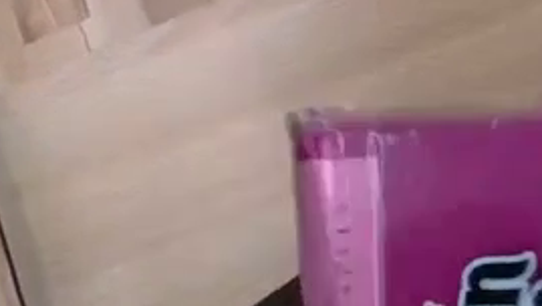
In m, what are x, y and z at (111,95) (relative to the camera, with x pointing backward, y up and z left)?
(-0.245, 0.020, 0.054)

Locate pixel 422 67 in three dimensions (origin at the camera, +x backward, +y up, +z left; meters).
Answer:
(-0.223, 0.030, -0.053)

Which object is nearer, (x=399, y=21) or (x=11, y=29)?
(x=399, y=21)

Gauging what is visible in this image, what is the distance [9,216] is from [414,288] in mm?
200

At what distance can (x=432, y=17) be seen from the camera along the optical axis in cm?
22.5

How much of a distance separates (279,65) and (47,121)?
0.08 metres

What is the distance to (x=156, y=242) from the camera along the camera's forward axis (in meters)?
0.23

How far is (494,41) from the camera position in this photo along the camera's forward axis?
21.9 cm

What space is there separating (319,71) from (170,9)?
208mm

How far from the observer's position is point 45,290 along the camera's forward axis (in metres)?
0.24

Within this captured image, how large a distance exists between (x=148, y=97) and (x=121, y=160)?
24 millimetres

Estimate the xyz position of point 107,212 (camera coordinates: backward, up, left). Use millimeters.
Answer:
(-237, -21, 54)

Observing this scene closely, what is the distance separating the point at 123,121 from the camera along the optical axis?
0.795 feet

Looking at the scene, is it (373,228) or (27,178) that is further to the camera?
(27,178)

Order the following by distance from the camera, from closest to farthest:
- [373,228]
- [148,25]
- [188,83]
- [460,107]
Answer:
[373,228], [460,107], [188,83], [148,25]

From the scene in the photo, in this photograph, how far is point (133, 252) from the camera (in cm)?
23.2

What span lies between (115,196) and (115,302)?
3.6 centimetres

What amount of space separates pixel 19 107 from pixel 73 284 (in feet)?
0.22

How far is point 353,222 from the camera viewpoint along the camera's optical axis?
78 millimetres

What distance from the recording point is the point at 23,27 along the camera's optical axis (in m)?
0.43

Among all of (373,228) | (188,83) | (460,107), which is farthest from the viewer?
(188,83)

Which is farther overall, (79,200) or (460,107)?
(79,200)

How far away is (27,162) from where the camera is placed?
0.25 meters
